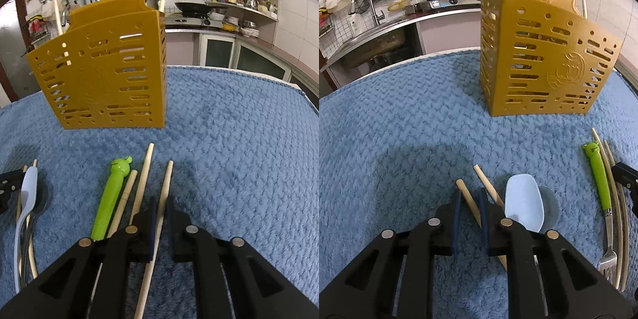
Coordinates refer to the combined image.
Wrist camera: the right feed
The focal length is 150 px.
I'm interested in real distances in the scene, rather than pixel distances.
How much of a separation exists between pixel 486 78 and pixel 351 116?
0.210 meters

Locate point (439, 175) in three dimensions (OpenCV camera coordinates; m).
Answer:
(-0.035, 0.015, 0.133)

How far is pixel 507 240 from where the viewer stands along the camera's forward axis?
66 millimetres

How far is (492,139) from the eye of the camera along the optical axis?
0.151m

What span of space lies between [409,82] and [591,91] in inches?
10.28

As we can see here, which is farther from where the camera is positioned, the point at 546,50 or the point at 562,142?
the point at 562,142

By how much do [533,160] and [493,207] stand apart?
0.239ft

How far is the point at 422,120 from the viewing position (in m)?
0.161

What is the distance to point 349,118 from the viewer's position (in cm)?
16.6

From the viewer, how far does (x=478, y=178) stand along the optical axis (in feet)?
0.437

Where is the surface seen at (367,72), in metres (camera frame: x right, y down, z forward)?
(-1.015, -0.809, 0.950)

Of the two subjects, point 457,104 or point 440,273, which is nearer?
point 440,273

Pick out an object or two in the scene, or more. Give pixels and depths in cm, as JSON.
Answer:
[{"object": "kitchen sink counter", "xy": [372, 44], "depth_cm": 50.7}, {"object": "wooden chopstick", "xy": [467, 198], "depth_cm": 12.2}, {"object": "blue mat", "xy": [372, 147], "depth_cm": 14.4}, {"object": "grey spoon", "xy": [549, 204], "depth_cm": 12.3}, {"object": "light blue spoon", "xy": [523, 204], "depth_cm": 11.0}]

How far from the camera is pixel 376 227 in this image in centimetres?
10.8

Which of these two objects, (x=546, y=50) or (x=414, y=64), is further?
(x=414, y=64)

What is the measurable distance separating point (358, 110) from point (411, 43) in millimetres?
925

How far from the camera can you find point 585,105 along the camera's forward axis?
6.32 inches

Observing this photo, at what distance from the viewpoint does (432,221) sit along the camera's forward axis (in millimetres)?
73
